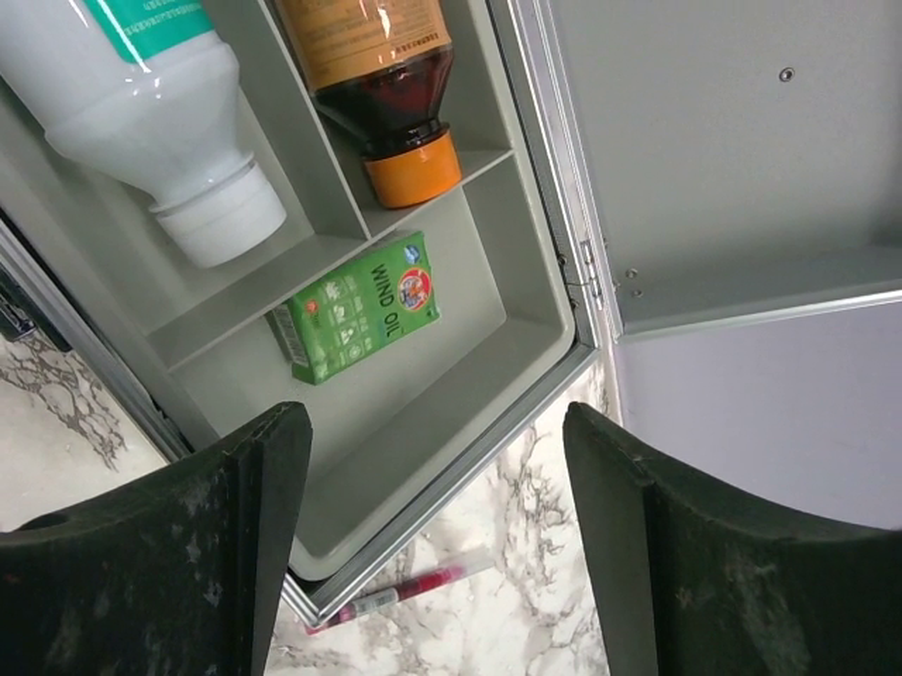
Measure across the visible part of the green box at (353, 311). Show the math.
True span ≈ 5.7 cm
Opposite edges: (288, 348), (430, 269)
Apparent span = √((430 - 288)² + (348 - 269)²) = 162 px
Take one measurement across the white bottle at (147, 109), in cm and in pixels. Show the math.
True span ≈ 4.3 cm
Opposite edges: (75, 161), (232, 49)
Apparent span = √((232 - 75)² + (161 - 49)²) = 193 px
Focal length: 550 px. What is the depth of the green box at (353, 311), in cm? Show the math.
Distance from the camera = focal length · true span / apparent span = 550 · 5.7 / 162 = 19.4 cm
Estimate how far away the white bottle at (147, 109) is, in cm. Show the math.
Distance from the camera = focal length · true span / apparent span = 550 · 4.3 / 193 = 12.3 cm
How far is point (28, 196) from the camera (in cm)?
11.0
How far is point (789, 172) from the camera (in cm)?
22.1
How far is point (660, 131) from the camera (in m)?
0.221
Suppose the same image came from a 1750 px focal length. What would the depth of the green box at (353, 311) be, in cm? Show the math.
Distance from the camera = focal length · true span / apparent span = 1750 · 5.7 / 162 = 61.6 cm
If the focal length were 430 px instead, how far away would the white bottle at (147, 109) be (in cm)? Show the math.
Distance from the camera = focal length · true span / apparent span = 430 · 4.3 / 193 = 9.6 cm
